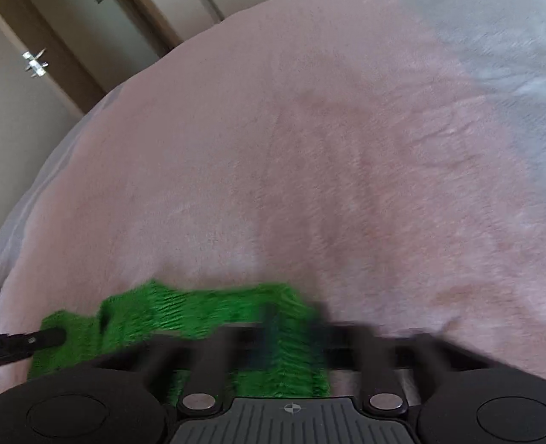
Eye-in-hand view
garment position in the image = <191, 314>
estimated 3D distance, pixel <151, 131> to the pink blanket located at <357, 150> = 14.5 in
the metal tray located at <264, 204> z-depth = not in the image
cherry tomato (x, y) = not in frame
measured depth of pixel <131, 34> = 95.5 in
